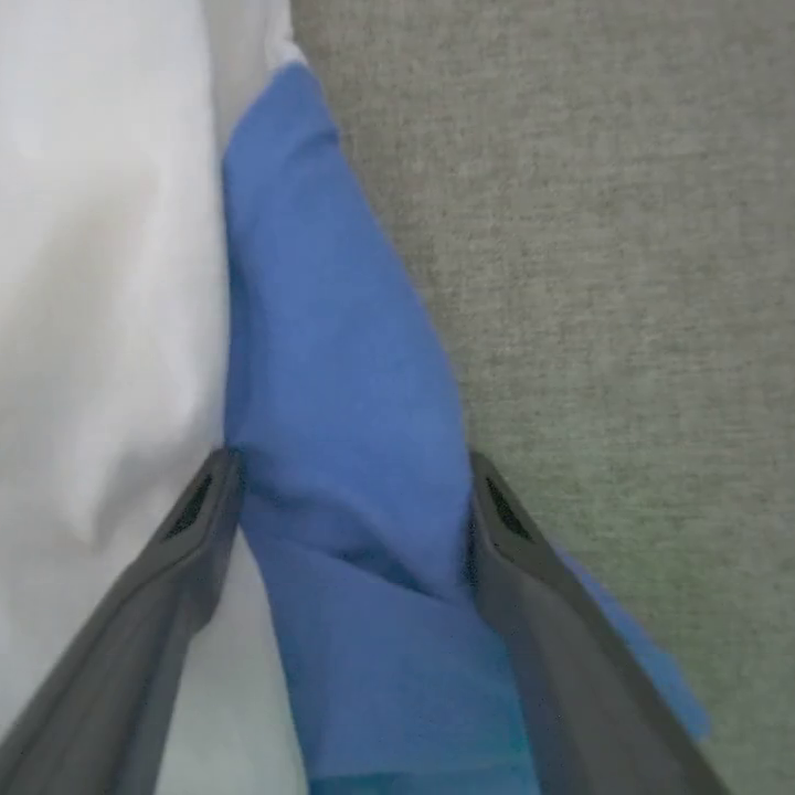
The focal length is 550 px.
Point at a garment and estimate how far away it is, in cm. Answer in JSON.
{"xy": [345, 432], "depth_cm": 9.6}
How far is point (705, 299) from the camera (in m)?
0.09
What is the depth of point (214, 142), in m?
0.10
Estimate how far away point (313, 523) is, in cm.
10.0
